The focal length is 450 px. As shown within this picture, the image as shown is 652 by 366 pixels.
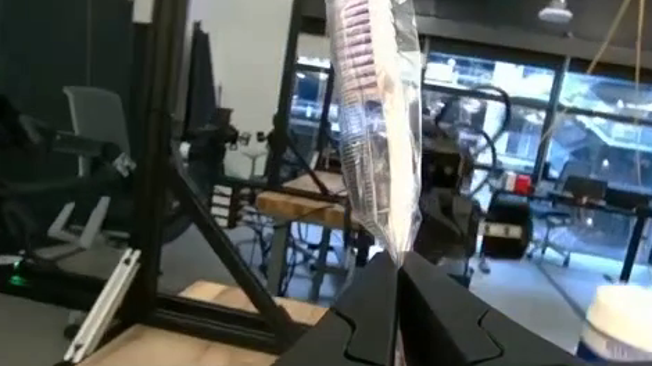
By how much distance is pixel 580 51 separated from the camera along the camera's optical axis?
13.184 feet

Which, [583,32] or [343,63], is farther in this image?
[583,32]

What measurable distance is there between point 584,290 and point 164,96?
152.27 inches

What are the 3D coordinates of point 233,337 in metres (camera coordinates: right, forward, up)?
(-0.125, 0.620, -0.210)

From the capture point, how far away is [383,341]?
0.208 feet

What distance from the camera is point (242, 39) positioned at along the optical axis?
366.7 centimetres

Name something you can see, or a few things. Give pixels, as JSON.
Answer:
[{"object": "clear wrapper", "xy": [376, 112]}]

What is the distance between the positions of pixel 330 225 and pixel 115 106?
1.506m

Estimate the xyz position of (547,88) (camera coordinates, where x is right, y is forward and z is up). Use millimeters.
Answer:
(2082, 4139, 896)

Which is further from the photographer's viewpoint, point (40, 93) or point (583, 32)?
point (583, 32)

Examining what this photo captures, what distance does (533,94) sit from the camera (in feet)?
13.684

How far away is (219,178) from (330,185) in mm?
443

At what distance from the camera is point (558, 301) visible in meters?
3.218

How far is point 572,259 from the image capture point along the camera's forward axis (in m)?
4.114

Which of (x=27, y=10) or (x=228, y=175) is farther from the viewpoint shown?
(x=27, y=10)

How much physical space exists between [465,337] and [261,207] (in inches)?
63.38

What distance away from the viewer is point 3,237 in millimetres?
684

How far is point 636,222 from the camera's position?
152.74 inches
